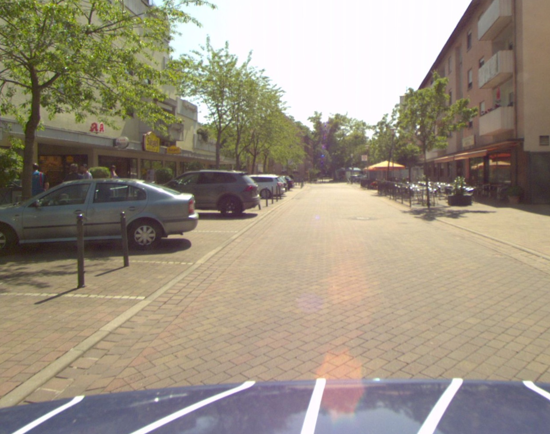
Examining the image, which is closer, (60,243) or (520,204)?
(60,243)

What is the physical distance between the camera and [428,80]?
43728mm

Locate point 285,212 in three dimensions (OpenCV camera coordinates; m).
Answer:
(0.56, -0.23, 16.93)

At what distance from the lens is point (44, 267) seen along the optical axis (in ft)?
25.9

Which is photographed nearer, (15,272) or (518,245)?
(15,272)

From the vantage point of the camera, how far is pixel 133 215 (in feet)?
27.5

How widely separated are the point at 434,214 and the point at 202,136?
29.6 meters

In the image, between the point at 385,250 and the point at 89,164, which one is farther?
the point at 89,164

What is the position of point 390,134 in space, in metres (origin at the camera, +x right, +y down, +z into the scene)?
(9.34, -6.57, 30.76)

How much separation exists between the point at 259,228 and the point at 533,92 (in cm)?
1451

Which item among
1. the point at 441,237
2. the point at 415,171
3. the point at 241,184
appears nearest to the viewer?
the point at 441,237

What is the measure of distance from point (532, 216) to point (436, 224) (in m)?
3.91

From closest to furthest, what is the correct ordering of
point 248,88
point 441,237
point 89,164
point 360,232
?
point 441,237
point 360,232
point 248,88
point 89,164

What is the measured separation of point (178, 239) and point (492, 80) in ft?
62.0

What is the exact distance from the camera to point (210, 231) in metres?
11.7

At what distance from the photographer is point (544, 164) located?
56.5ft

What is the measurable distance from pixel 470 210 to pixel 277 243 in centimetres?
1093

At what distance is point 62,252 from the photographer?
9.16 m

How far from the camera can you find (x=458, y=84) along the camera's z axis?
100 ft

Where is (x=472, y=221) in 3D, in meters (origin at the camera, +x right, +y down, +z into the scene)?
(6.76, 0.16, 13.06)

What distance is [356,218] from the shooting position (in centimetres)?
1479

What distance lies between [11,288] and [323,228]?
7844 mm

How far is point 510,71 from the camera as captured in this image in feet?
59.2
